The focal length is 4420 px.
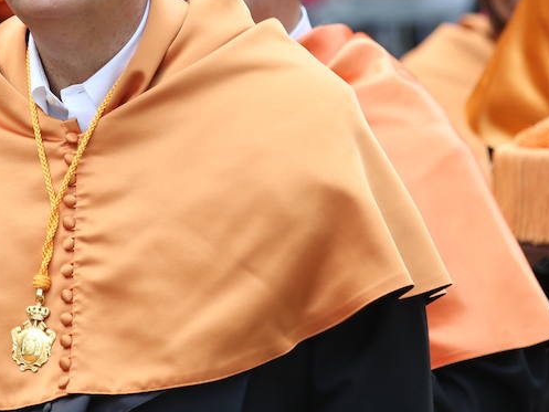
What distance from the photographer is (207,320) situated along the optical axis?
6.30 meters

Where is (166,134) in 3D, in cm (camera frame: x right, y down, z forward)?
(-16, -11, 649)

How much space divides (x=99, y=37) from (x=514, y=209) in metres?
1.74

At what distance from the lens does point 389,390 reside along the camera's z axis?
6284 mm

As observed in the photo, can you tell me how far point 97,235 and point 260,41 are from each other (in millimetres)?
394

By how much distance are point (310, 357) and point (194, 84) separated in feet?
1.46

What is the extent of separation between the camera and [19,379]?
6351 mm

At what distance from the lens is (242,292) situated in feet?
20.7

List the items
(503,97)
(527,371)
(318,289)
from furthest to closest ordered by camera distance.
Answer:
(503,97)
(527,371)
(318,289)

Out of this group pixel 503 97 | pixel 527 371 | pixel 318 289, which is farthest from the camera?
pixel 503 97

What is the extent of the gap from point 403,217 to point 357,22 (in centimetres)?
1317

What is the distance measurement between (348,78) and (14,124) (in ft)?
4.79

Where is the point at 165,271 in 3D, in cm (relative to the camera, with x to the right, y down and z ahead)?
(-16, 9, 641)

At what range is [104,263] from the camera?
6.45 meters

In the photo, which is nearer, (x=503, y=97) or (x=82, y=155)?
(x=82, y=155)

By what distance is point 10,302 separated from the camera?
644 cm

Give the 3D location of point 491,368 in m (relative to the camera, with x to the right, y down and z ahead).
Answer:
(0.36, 0.27, 7.48)

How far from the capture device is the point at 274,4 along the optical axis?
818cm

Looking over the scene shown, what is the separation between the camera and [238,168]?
6378 mm

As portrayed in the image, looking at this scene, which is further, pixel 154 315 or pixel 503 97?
pixel 503 97

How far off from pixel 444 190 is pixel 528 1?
5.90ft

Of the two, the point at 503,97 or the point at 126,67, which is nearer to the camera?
the point at 126,67

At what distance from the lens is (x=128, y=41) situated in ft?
21.9
